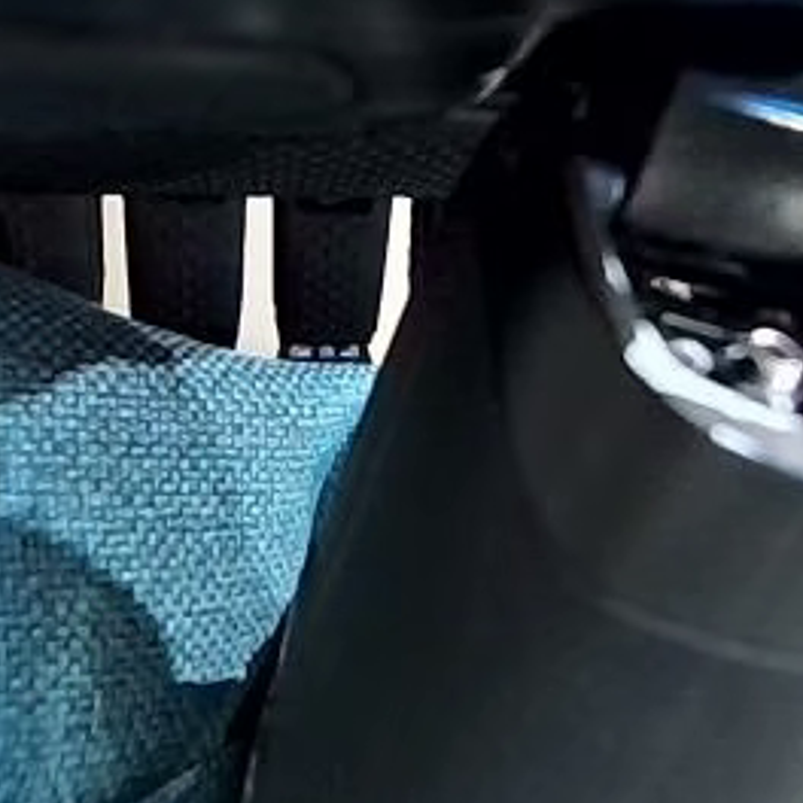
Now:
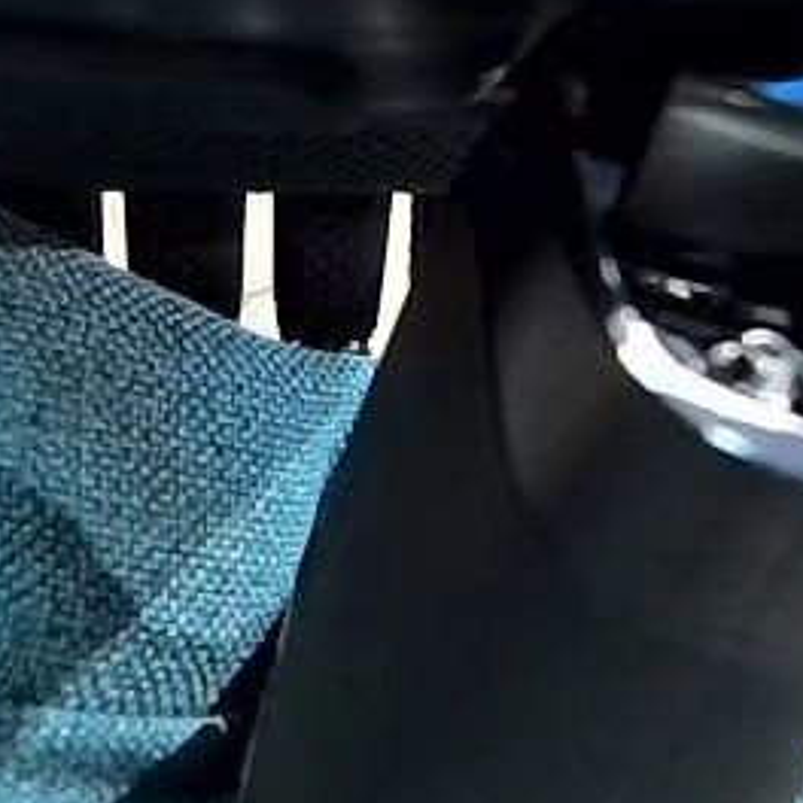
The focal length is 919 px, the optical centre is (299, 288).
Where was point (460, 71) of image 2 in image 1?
on the gripper
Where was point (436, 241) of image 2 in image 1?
on the gripper
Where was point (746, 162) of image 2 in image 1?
on the gripper
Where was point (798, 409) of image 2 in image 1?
on the gripper
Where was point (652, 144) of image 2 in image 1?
on the gripper
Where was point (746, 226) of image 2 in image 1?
on the gripper
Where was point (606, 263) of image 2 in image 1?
on the gripper
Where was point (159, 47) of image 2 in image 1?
on the gripper
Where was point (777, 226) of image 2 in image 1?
on the gripper
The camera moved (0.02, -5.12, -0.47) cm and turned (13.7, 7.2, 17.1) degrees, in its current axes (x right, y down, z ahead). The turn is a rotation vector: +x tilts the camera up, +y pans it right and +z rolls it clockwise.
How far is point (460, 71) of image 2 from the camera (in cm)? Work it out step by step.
Match in image 1: it moves with the camera, so can't triangulate
Depth ≈ 6.3 cm
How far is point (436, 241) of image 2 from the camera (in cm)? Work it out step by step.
Match in image 1: it moves with the camera, so can't triangulate
Depth ≈ 7.2 cm
